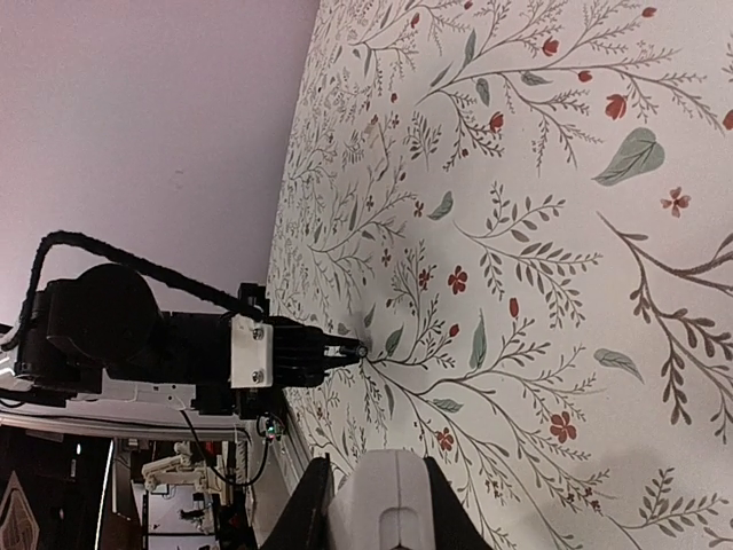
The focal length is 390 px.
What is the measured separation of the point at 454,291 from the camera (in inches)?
8.90

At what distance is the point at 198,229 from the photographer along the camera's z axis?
2.386 ft

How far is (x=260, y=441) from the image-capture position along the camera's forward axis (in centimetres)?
72.9

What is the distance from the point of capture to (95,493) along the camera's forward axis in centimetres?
297.5

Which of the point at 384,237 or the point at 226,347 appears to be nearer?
the point at 226,347

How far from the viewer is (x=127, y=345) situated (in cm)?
18.5

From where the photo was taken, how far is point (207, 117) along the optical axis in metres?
0.671

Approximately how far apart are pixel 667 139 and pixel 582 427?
11.8cm

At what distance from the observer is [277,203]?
772mm

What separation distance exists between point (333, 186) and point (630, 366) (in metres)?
0.372

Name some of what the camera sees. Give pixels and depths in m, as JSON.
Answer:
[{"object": "white remote control", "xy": [391, 510], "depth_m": 0.066}]

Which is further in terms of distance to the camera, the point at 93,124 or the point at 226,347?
the point at 93,124

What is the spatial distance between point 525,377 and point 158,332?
0.210m

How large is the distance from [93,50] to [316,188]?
0.561 metres

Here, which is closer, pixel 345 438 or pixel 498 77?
pixel 498 77

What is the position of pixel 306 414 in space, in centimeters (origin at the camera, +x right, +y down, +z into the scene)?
(-7.8, 17.8, 46.8)

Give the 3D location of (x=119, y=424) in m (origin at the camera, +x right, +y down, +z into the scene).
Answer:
(-0.591, 0.359, 0.752)

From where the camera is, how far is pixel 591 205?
0.143 metres
